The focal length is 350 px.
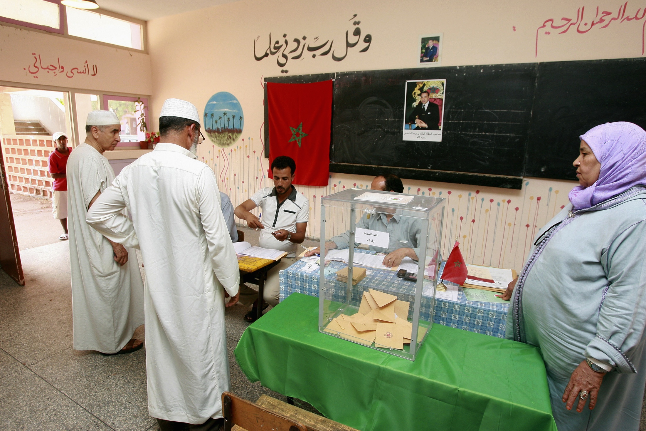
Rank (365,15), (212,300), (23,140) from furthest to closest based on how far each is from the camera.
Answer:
(23,140)
(365,15)
(212,300)

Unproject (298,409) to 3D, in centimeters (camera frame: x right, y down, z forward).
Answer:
(-9, 70, 125)

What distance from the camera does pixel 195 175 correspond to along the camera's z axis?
1460mm

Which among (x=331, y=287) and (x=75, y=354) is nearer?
(x=331, y=287)

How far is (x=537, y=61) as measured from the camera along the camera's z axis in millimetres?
3262

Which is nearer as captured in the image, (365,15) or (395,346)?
(395,346)

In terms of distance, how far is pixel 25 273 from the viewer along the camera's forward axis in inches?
148

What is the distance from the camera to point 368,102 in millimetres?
4098

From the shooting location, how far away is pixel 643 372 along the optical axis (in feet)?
4.36

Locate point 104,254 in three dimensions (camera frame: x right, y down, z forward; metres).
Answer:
(-1.38, 0.24, 2.20)

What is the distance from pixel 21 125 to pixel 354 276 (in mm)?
8501

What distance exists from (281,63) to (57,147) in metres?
3.27

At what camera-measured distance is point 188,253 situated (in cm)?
152

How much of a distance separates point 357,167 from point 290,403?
301 cm

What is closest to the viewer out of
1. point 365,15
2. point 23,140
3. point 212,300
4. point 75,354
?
point 212,300

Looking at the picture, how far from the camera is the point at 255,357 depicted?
154cm

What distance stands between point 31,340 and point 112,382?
954 mm

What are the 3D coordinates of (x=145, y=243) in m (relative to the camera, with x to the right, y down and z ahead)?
(-0.78, 0.12, 1.53)

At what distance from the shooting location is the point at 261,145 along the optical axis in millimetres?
5121

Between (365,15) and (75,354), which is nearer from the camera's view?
(75,354)

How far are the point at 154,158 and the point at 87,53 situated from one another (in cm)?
516

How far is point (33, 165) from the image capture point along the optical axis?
24.6 feet

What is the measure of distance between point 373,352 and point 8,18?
19.7 ft
